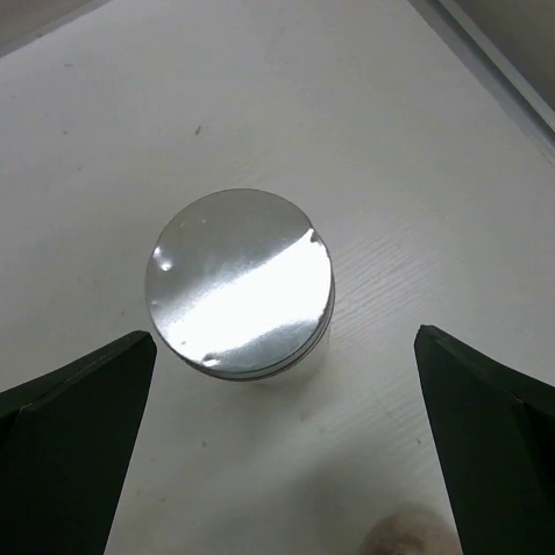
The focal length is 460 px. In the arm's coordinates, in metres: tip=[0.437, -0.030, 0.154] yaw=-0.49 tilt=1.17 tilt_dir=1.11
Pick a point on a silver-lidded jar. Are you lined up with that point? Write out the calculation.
Silver-lidded jar: at (240, 282)
Going straight down, the gripper lands at: (283, 339)
Offset right in the picture ≈ -0.011 m
Offset up in the picture ≈ 0.014 m
Picture right, in the arm's axes = (cos(yaw), sin(yaw)) = (cos(-0.49), sin(-0.49)) = (0.882, -0.471)
Picture up, in the arm's axes = (-sin(yaw), cos(yaw)) = (0.471, 0.882)
Move = offset right · picture right + offset up · picture up = -0.011 · (0.882, -0.471) + 0.014 · (0.471, 0.882) = (-0.003, 0.018) m
Target = tip + move = (0.437, -0.030) + (-0.003, 0.018) = (0.434, -0.012) m
Distance to move = √((-0.003)² + 0.018²) = 0.018 m
Lined up (within 0.02 m)? 0.018 < 0.02, so yes
